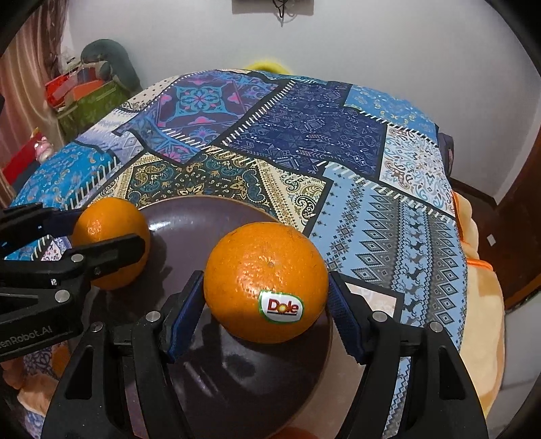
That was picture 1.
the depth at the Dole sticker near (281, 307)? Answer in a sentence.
Along the camera's viewing axis, the Dole sticker near (281, 307) is 83 mm out.
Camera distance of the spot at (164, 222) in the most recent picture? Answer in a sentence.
The spot at (164, 222) in the most recent picture sits 159 mm from the camera.
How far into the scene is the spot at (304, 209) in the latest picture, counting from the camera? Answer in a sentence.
In camera coordinates, the spot at (304, 209) in the latest picture has a depth of 200 mm.
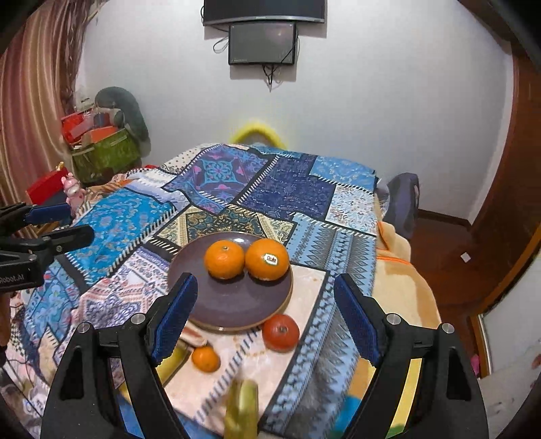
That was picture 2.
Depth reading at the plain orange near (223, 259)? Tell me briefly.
The plain orange near (223, 259) sits 301 mm from the camera.
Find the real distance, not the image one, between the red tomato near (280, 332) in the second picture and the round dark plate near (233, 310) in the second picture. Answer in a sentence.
The Euclidean distance from the red tomato near (280, 332) in the second picture to the round dark plate near (233, 310) in the second picture measures 80 mm.
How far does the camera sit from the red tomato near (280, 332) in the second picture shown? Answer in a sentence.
The red tomato near (280, 332) in the second picture shown has a depth from the camera of 228 mm.
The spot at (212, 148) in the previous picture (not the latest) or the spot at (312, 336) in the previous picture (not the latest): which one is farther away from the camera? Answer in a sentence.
In terms of distance to the camera, between the spot at (212, 148) in the previous picture (not the latest) and the spot at (312, 336) in the previous picture (not the latest) the larger belongs to the spot at (212, 148) in the previous picture (not the latest).
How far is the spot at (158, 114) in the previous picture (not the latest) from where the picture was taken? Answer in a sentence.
The distance between the camera and the spot at (158, 114) in the previous picture (not the latest) comes out to 263 mm.
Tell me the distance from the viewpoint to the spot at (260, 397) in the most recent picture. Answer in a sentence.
The camera is separated from the spot at (260, 397) in the most recent picture by 186 mm.
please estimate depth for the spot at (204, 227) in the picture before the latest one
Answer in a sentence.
From the lens, the spot at (204, 227) in the picture before the latest one is about 159 mm away.
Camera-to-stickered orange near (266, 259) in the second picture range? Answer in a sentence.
From the lens, the stickered orange near (266, 259) in the second picture is about 292 mm away.
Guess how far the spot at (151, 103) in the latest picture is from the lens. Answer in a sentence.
The camera sees the spot at (151, 103) in the latest picture at a depth of 1217 mm.
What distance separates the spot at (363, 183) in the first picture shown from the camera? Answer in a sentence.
The depth of the spot at (363, 183) in the first picture shown is 218 mm.
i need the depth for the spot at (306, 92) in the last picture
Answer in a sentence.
The camera depth at the spot at (306, 92) in the last picture is 1074 mm.
